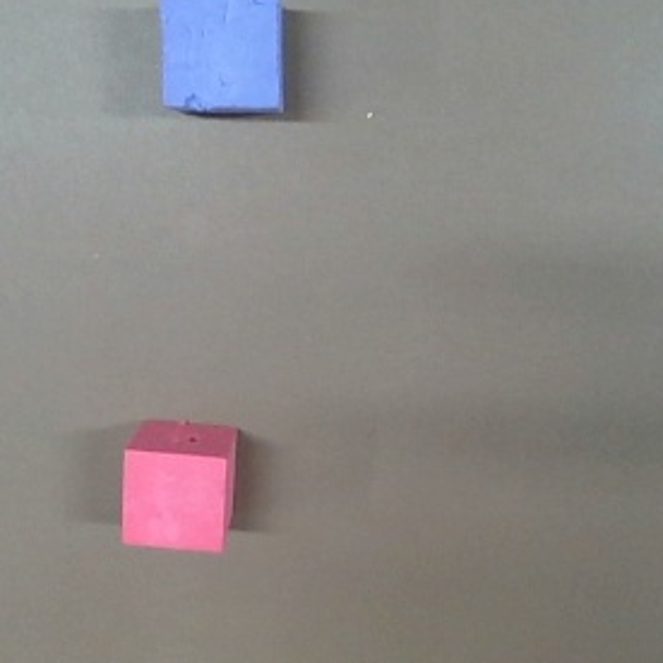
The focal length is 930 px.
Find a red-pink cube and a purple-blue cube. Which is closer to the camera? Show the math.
Red-pink cube: at (181, 467), depth ≈ 53.6 cm
Purple-blue cube: at (224, 66), depth ≈ 48.1 cm
Compare the depths: 48.1 < 53.6
Closer to the camera: purple-blue cube
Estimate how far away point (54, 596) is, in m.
0.621
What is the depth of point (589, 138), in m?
0.543
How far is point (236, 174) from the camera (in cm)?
55.3
